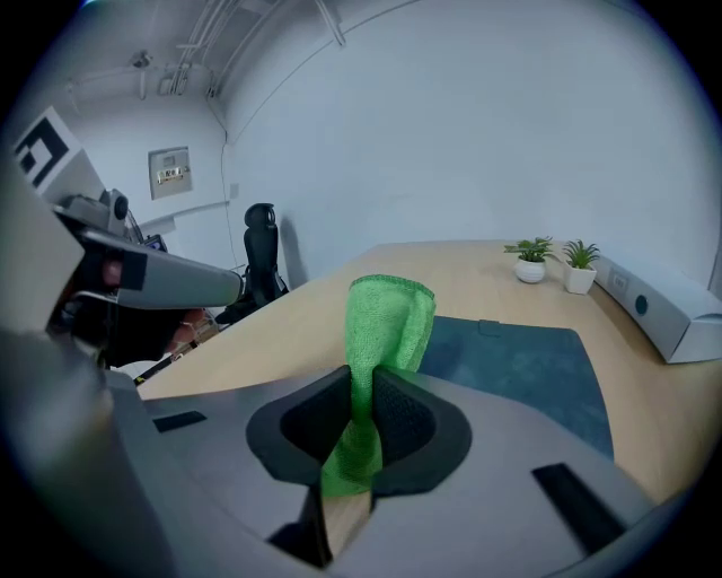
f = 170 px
Operator: Q: distance between the office chair located at (261, 265) and the spot at (261, 175)?
Options: 1.42 m | 0.95 m | 2.12 m
Robot: 0.95 m
Operator: am i right that the office chair located at (261, 265) is further from camera than the green cloth located at (384, 329)
Options: No | Yes
Robot: Yes
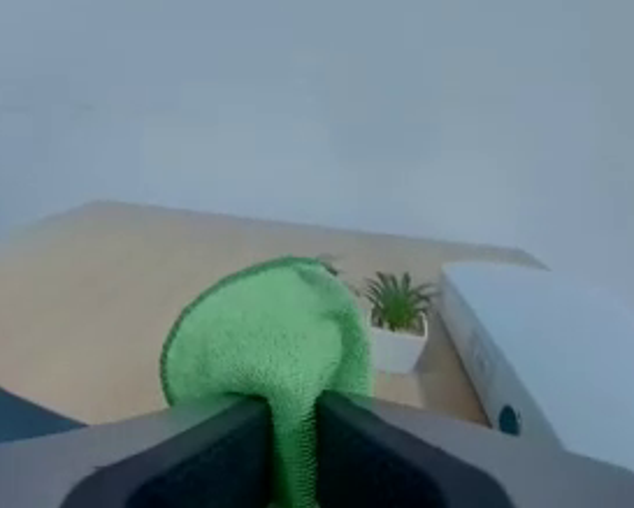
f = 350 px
Operator: Q: distance between the notebook located at (5, 416) and the cloth located at (272, 349)?
Options: 0.15 m | 0.21 m
Robot: 0.21 m
Operator: am i right that the notebook located at (5, 416) is further from camera than the spot at (242, 179)
Options: Yes | No
Robot: No
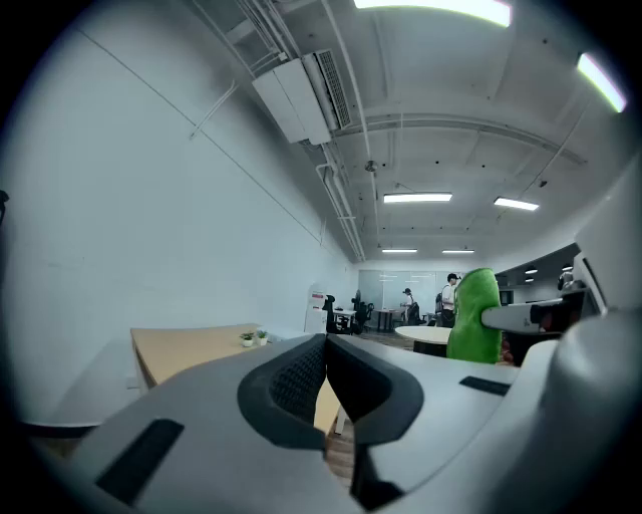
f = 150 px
Operator: Q: distance between the spot at (418, 242) and the spot at (462, 209)?
Options: 1.12 m | 10.52 m | 4.99 m | 2.36 m
Robot: 2.36 m
Operator: am i right that the spot at (418, 242) is further from camera than the spot at (431, 226)
Options: Yes | No
Robot: Yes
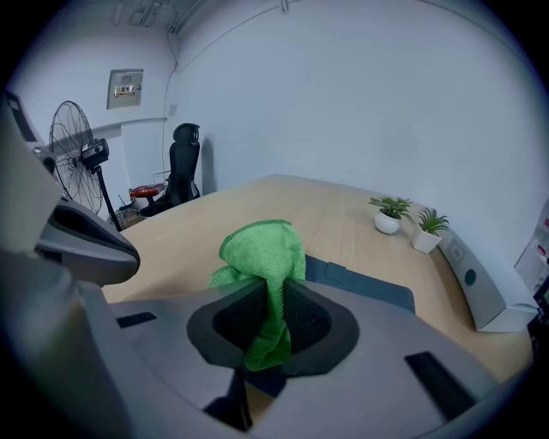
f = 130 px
Operator: Q: distance between the black office chair located at (182, 163) and the notebook located at (365, 283)?
Options: 5.29 m | 1.40 m | 2.72 m
Robot: 1.40 m
Operator: am i right that the notebook located at (365, 283) is further from camera than the spot at (312, 215)
Options: No | Yes
Robot: No
